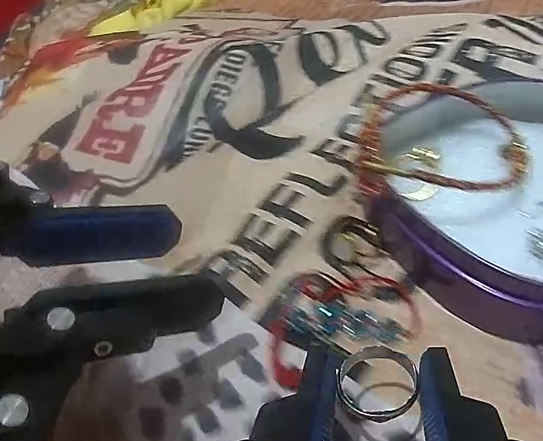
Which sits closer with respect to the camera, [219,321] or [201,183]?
[219,321]

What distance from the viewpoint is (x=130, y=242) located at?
0.499ft

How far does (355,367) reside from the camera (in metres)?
0.146

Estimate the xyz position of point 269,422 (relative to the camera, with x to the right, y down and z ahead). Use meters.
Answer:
(-0.002, 0.040, 0.091)

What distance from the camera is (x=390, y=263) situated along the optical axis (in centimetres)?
17.1

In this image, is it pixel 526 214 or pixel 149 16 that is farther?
pixel 149 16

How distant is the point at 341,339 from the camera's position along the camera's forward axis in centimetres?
15.3

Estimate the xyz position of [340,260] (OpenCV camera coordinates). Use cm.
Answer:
(2.5, 1.4, 17.2)

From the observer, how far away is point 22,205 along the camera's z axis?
13.7cm

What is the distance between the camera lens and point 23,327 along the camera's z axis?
0.098 m

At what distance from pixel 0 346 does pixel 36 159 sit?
20.0 centimetres

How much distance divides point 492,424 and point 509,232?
7.9 cm

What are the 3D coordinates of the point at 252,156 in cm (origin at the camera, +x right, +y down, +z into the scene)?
(-0.9, -2.9, 21.4)

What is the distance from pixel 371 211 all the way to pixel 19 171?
0.208 meters

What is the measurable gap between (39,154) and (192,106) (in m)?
0.098

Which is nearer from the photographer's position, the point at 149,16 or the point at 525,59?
the point at 525,59

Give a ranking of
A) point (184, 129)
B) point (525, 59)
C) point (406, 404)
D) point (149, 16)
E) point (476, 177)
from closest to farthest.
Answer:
point (406, 404)
point (476, 177)
point (525, 59)
point (184, 129)
point (149, 16)

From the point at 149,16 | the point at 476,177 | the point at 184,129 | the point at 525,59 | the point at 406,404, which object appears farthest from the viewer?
the point at 149,16

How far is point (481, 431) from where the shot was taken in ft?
0.260

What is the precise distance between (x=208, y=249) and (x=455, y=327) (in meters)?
0.092

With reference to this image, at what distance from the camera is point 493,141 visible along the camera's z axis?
167mm

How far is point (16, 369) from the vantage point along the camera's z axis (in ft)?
0.298

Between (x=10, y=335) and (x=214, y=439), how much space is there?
7.0 cm
